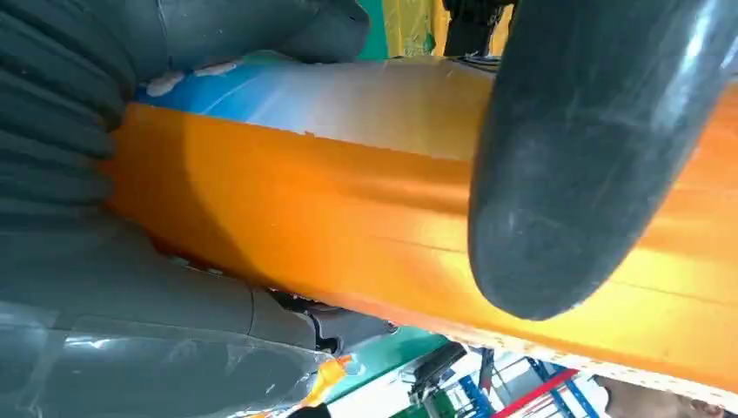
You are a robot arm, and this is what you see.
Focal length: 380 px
please estimate depth for pixel (397,18)
Answer:
9.1 inches
please estimate depth for pixel (437,360)
Answer:
33.1 inches
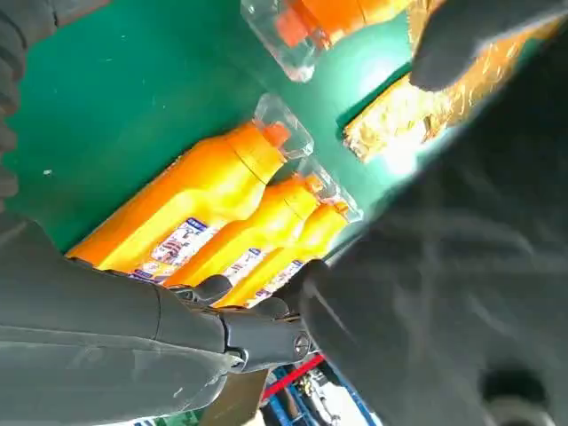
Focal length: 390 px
please estimate depth for pixel (335,59)
Answer:
13.6 inches
please estimate depth for pixel (383,53)
Answer:
14.9 inches
